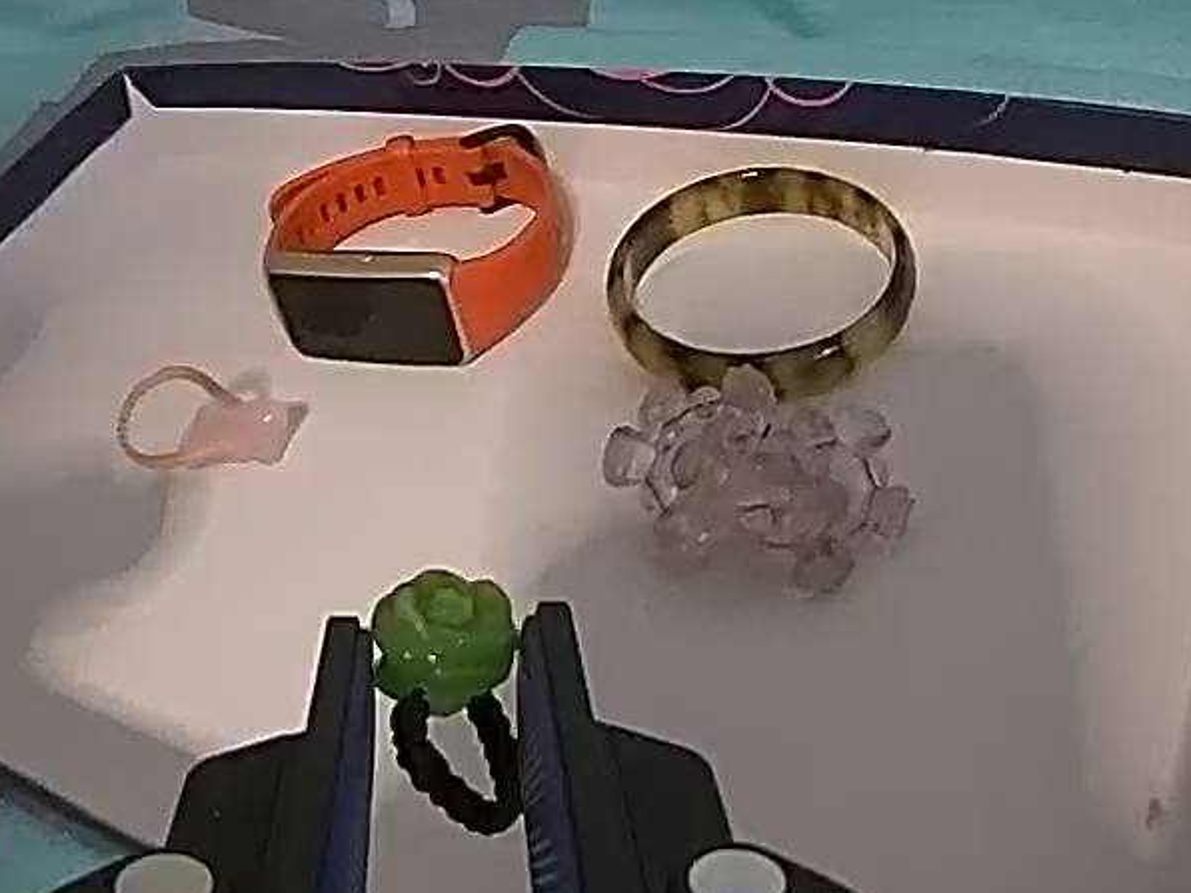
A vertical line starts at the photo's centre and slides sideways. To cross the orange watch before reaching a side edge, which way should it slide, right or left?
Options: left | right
left
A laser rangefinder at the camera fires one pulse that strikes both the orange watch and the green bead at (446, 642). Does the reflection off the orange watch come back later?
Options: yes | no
yes
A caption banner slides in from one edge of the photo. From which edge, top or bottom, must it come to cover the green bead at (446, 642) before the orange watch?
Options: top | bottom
bottom
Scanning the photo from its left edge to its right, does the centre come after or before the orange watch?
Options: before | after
after
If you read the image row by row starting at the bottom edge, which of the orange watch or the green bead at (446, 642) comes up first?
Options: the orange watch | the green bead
the green bead
